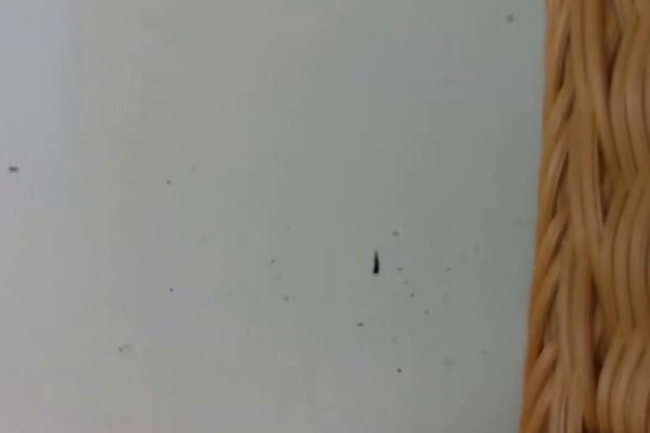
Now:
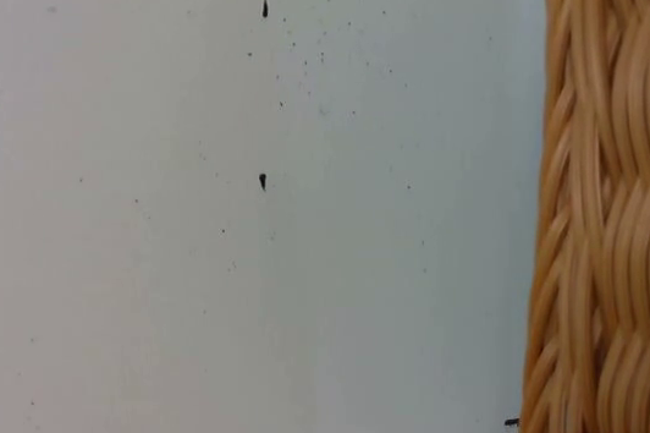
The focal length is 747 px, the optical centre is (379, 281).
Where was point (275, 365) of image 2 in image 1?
out of view
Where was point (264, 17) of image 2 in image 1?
[375, 274]
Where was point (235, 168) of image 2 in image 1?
out of view
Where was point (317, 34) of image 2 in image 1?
[438, 275]
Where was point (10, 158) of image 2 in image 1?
out of view
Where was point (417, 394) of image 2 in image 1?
out of view
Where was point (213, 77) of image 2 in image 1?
[319, 367]
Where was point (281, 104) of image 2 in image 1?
[401, 374]
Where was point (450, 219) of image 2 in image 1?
out of view
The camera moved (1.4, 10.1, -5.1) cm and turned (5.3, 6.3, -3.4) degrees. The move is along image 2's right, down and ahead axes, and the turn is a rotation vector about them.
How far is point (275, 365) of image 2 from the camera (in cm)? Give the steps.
Same point in image 1: out of view, so can't triangulate
Depth ≈ 24.4 cm
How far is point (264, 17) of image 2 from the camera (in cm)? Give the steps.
Same point in image 1: (375, 274)
Lens distortion: small
Without the rotation = (375, 274) rotated by (-5.3, -6.3, 3.4) degrees = (291, 341)
Parallax in y = 341 - 17 = 324 px
Pixels from centre = 341 - 281 = 60 px
Depth = (focal length · move down - pixels from centre · move ahead) / parallax = (747 · 10.1 - 60 · (-5.1)) / 324 = (7544.7 - (-306)) / 324 = 7850.7 / 324 = 24.2 cm
